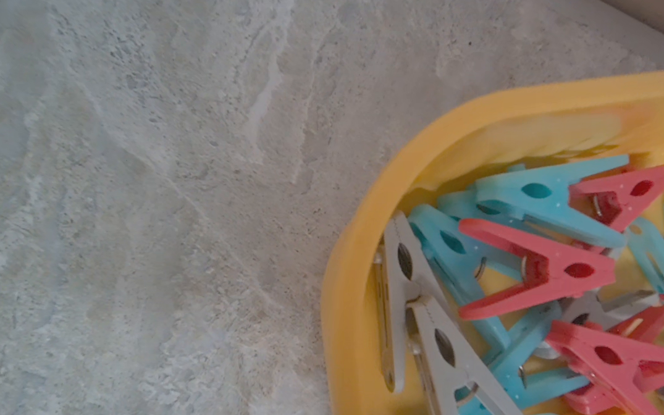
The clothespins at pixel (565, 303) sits 146 mm from the camera.
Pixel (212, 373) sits 130 mm from the camera.
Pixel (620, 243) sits 147 mm from the camera.
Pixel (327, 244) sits 141 mm from the camera.
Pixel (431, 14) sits 155 mm from the camera.
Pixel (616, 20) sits 175 mm from the camera.
